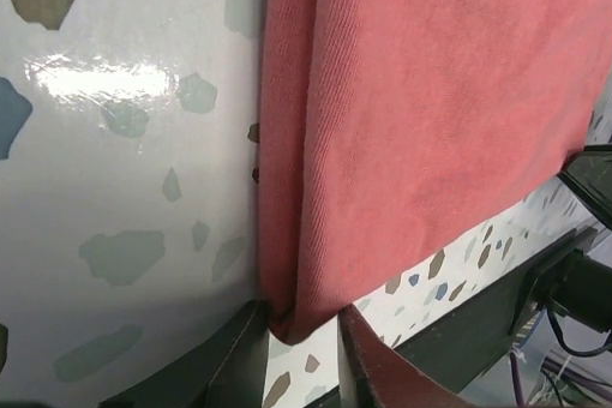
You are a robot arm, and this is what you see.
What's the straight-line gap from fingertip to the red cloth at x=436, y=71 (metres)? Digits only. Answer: 0.084
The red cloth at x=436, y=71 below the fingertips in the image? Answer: no
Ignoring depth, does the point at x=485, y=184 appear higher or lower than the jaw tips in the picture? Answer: higher
